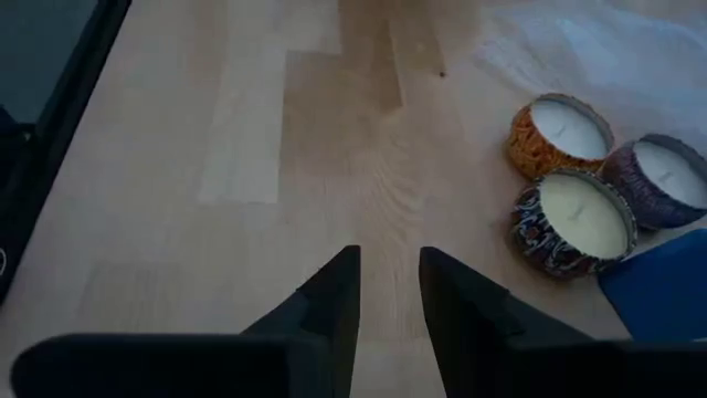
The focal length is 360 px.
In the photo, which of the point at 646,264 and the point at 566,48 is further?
the point at 566,48

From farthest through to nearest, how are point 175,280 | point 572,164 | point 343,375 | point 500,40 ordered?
point 500,40, point 572,164, point 175,280, point 343,375

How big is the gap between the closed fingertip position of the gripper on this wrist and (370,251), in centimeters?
9.3

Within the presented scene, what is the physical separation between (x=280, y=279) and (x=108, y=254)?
0.086 m

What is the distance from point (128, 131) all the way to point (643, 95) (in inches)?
16.41

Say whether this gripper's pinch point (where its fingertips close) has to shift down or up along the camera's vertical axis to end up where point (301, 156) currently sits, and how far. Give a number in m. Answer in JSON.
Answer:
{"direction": "up", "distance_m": 0.046}

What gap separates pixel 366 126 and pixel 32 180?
19.4 centimetres

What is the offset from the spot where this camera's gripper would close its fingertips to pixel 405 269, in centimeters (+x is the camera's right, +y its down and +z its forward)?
(1.8, 2.0, 9.1)

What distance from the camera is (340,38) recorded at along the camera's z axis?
0.967 ft

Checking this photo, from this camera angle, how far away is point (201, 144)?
0.221 metres

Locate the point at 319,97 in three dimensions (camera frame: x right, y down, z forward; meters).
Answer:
(-0.025, -0.073, 0.257)

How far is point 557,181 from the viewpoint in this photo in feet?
0.690

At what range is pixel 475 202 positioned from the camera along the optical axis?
0.231 meters

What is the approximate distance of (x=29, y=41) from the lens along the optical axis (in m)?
0.241

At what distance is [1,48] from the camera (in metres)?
0.235

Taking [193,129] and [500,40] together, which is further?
[500,40]

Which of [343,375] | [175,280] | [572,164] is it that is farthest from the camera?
[572,164]

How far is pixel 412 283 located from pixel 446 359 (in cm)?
11.3

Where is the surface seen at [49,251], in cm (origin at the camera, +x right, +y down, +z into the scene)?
(-15.1, 2.5, 17.4)

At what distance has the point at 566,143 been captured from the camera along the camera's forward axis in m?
0.224

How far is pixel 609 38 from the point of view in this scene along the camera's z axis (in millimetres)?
363

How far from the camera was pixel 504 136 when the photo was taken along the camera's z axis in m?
0.266

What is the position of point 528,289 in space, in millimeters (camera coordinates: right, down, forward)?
(100, 51, 205)

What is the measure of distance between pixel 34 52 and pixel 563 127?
0.355 meters

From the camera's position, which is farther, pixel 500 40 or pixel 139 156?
pixel 500 40

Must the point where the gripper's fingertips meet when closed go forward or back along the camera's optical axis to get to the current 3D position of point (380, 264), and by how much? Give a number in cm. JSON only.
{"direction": "forward", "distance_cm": 8.9}

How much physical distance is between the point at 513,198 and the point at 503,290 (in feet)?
0.583
